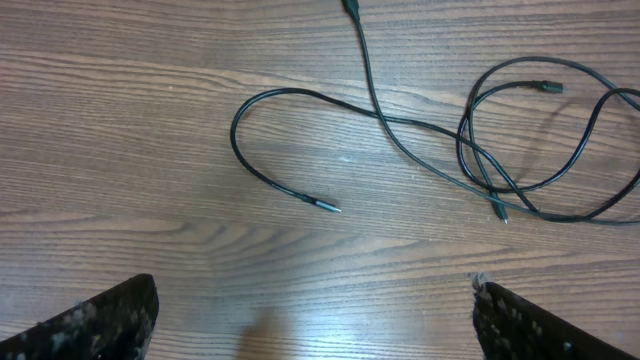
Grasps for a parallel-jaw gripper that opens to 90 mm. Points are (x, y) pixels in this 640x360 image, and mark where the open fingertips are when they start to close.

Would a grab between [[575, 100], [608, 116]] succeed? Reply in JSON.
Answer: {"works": true}

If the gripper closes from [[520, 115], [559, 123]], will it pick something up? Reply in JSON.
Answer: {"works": false, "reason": "misses"}

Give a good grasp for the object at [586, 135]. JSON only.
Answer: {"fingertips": [[562, 121], [600, 129]]}

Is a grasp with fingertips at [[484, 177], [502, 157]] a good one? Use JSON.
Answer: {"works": true}

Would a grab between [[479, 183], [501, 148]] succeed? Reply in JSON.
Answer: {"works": true}

